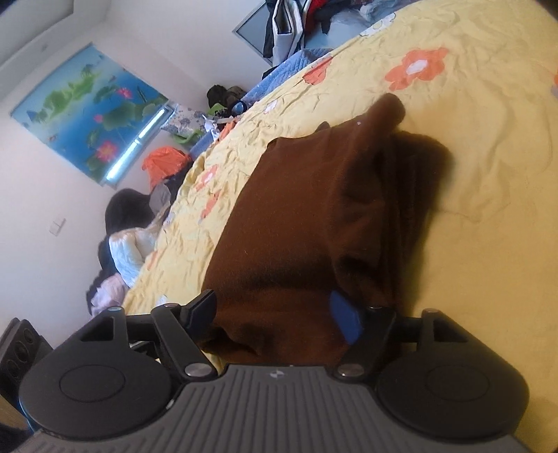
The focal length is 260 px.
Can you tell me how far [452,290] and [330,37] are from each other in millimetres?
1902

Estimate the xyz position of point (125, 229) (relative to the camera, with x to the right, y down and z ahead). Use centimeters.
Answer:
(-59.7, -1.6, 91.4)

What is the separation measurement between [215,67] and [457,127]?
307.9 centimetres

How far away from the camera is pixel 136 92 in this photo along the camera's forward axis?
2.177 meters

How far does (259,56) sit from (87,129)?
1875mm

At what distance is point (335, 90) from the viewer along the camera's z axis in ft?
1.186

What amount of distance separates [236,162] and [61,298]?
2.088 m

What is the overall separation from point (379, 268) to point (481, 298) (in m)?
0.057

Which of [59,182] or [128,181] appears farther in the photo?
[128,181]

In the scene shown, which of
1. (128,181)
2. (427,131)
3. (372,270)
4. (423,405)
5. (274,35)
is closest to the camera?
(423,405)

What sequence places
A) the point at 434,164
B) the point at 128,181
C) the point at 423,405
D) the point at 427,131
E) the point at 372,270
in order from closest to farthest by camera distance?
the point at 423,405
the point at 372,270
the point at 434,164
the point at 427,131
the point at 128,181

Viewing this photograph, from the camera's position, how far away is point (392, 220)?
0.449 feet

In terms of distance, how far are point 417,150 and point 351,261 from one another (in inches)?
4.13

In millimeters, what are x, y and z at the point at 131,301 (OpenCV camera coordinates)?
(-387, 184, 605)

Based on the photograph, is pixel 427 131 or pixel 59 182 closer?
pixel 427 131

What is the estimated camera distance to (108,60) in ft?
6.374

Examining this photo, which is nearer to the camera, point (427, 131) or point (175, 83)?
point (427, 131)

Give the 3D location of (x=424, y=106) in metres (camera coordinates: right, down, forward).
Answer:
(0.138, -0.117, 0.190)

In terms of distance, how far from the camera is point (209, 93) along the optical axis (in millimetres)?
2702

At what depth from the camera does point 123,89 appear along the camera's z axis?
6.809 feet

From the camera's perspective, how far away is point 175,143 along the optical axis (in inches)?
94.16

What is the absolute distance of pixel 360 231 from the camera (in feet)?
0.380

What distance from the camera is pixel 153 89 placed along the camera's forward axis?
7.579ft
